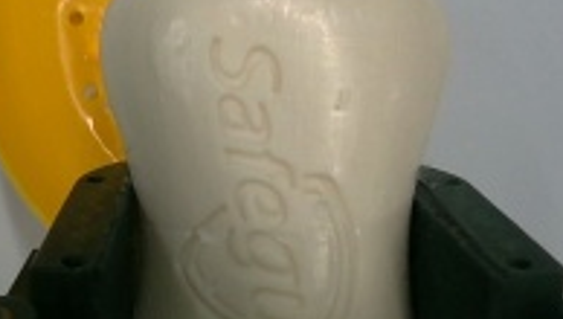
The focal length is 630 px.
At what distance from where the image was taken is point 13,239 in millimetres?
174

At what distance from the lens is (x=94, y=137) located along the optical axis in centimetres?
14.2

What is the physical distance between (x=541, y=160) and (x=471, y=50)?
0.135 feet

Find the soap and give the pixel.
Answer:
[280,204]

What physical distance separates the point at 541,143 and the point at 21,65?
0.16 m

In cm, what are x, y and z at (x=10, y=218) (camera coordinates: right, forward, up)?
(-7.8, 17.4, -1.7)

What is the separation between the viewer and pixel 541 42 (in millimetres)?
214

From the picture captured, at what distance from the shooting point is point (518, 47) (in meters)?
0.21

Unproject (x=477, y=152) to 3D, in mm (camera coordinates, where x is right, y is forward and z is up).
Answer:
(60, 205, 2)

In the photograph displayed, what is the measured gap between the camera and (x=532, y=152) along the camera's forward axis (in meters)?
0.21

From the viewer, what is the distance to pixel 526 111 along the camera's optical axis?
0.21 meters

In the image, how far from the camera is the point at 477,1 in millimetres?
212

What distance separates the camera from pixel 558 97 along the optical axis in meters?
0.21
